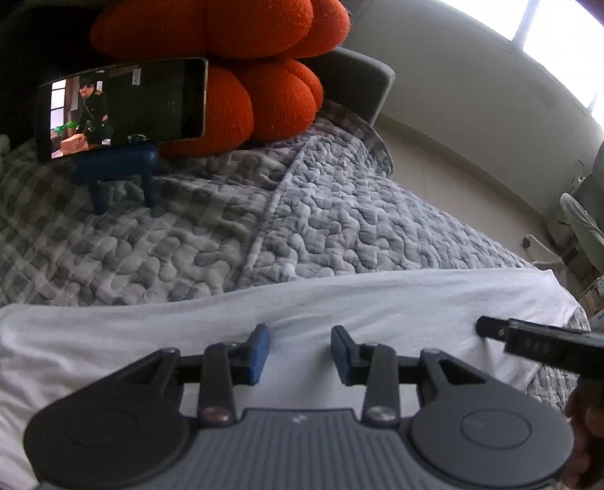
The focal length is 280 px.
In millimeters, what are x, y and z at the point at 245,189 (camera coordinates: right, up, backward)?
(-49, 69, -252)

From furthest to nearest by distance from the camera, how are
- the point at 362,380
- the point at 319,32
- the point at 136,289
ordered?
1. the point at 319,32
2. the point at 136,289
3. the point at 362,380

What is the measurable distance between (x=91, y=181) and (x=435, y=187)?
1515 millimetres

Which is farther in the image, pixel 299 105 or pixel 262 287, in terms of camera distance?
pixel 299 105

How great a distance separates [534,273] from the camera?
0.327 metres

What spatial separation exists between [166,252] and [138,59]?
0.739 ft

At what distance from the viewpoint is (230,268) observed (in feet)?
0.689

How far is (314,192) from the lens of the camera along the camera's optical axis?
10.83 inches

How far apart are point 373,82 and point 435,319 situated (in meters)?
0.436

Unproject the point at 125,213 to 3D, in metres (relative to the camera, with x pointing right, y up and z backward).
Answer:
(-0.158, 0.046, -0.220)

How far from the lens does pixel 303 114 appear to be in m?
0.321

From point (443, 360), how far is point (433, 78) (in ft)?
6.666

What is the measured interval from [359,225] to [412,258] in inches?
2.28

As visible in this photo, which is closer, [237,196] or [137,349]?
[137,349]

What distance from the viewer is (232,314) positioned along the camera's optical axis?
0.545 feet

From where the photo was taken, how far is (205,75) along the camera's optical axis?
7.57 inches

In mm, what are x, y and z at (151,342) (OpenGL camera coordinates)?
(-87, -46, -146)

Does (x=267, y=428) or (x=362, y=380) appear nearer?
(x=267, y=428)

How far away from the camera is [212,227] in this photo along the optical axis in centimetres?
23.0

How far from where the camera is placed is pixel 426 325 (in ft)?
0.641

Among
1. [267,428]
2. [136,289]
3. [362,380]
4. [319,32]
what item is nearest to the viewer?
[267,428]

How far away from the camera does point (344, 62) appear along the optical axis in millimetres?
415

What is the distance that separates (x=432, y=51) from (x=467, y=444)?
2068 mm
